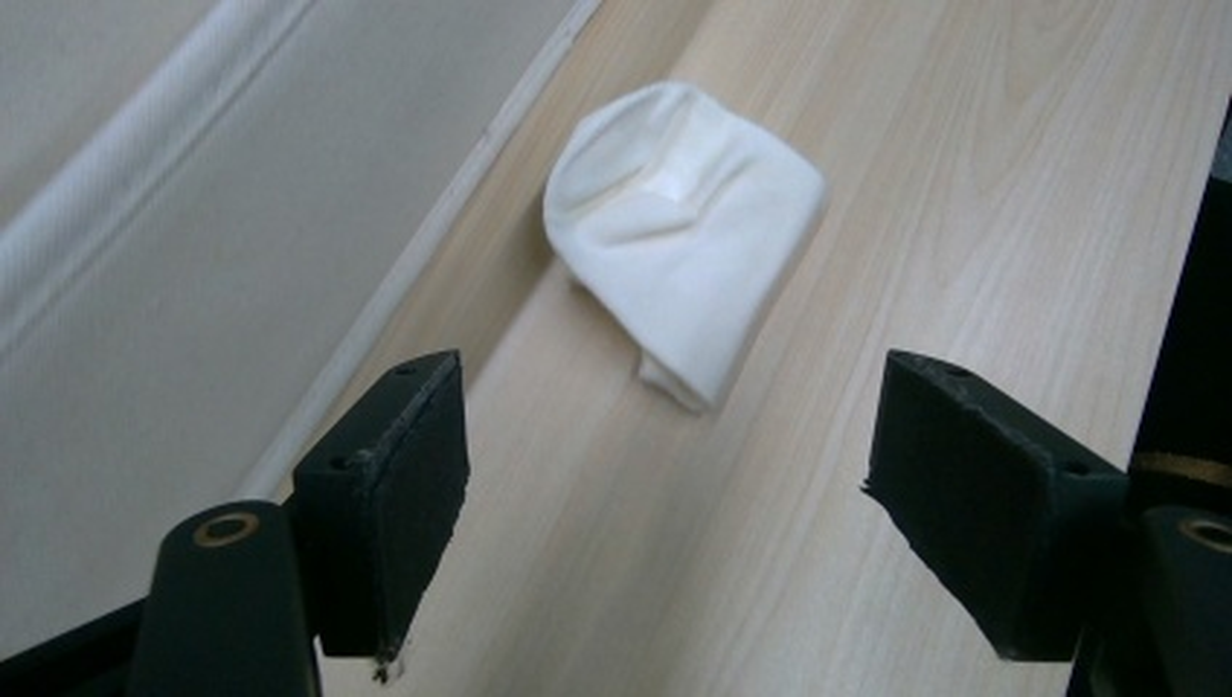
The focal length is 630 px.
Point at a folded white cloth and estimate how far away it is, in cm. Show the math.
Position in the image: (684, 230)
Endpoints: (553, 174), (772, 289)
Apparent span = sqrt((772 - 553)**2 + (289 - 174)**2) = 247 px
True span ~ 7.7 cm
Distance = focal length * true span / apparent span = 630 * 7.7 / 247 = 19.6 cm
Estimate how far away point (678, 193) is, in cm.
20.0
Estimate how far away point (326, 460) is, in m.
0.07
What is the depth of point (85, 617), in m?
0.15
